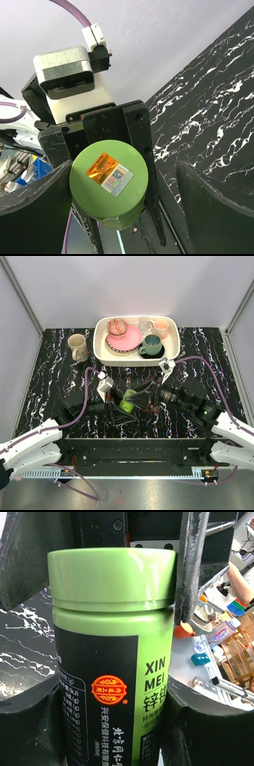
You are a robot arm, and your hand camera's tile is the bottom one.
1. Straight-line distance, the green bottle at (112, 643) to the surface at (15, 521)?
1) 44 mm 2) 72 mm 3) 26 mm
2
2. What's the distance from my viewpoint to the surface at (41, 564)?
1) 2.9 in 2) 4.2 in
2
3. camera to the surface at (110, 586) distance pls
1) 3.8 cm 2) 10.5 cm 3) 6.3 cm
3
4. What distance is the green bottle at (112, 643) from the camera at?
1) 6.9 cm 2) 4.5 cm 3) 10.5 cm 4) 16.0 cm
1
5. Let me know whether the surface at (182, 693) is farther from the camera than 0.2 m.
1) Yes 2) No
2
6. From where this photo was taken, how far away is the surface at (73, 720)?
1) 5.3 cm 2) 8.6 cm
2
